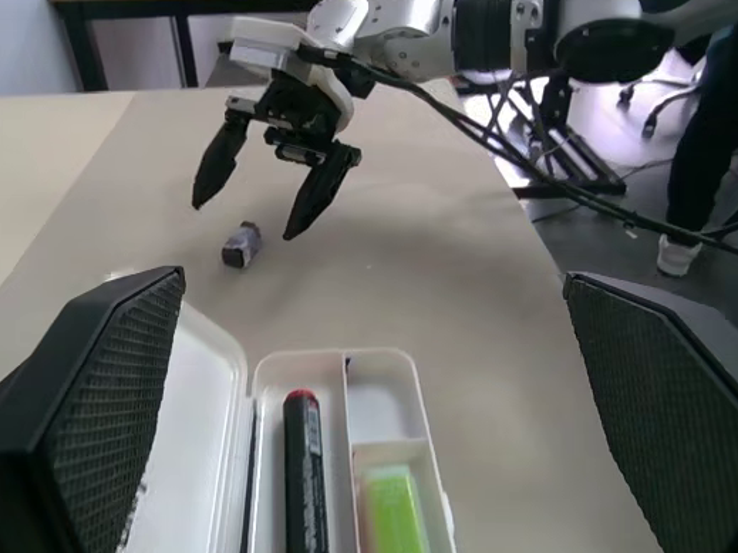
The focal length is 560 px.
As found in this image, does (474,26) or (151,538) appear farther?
(474,26)

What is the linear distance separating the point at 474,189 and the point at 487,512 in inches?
11.88

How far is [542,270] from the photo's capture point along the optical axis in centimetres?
39.7

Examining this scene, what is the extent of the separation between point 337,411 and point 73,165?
41.5cm

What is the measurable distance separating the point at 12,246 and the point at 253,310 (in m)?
0.222

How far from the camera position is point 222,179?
0.406m

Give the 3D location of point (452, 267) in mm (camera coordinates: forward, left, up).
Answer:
(399, -58, 6)

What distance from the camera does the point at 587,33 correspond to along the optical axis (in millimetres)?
333

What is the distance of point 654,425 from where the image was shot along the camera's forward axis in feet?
0.258

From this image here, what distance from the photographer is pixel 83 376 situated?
2.48 inches

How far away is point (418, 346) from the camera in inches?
13.25

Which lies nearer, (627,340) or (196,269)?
(627,340)

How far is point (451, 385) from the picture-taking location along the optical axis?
1.022ft

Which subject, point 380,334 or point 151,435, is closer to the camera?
point 151,435

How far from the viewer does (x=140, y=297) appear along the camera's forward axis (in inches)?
3.17

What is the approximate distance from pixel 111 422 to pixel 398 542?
0.192 m

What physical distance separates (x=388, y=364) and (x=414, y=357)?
1.9cm

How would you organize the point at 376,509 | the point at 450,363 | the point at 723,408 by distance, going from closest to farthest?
the point at 723,408, the point at 376,509, the point at 450,363

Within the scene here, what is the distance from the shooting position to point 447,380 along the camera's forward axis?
314mm

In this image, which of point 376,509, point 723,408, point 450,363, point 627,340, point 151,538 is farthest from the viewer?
point 450,363

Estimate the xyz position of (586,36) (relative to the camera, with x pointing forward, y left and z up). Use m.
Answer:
(0.335, -0.129, 0.144)

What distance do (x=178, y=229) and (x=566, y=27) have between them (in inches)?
12.28

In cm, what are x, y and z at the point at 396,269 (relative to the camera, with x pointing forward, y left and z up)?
(39.7, -1.8, 0.5)
